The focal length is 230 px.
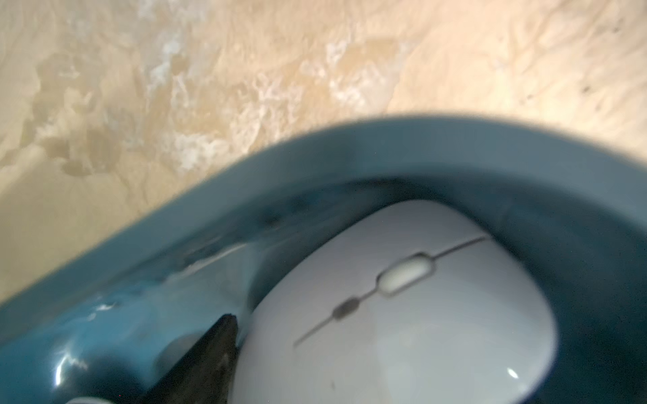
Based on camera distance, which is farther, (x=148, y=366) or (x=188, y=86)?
(x=148, y=366)

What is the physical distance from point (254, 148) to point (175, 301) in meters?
0.083

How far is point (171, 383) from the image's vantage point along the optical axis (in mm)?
61

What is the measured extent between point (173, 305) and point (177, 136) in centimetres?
7.7

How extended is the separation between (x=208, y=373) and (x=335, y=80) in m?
0.103

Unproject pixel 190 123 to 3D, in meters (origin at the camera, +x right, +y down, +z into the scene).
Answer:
(-0.055, -0.030, 0.096)

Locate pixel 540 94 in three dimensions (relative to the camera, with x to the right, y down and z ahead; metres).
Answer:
(0.077, -0.034, 0.079)

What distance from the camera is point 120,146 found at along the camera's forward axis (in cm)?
10.3

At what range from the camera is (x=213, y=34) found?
0.089 m

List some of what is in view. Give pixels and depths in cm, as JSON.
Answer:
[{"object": "pale mouse", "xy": [403, 315], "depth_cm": 6.0}]

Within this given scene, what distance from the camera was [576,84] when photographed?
7.7 centimetres

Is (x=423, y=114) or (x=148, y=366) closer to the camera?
(x=423, y=114)

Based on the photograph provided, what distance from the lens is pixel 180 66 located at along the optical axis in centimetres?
9.3

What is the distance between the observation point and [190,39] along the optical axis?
9.0cm

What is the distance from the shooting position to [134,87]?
0.097 meters

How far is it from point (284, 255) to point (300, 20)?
8.7 cm

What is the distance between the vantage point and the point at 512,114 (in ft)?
0.266
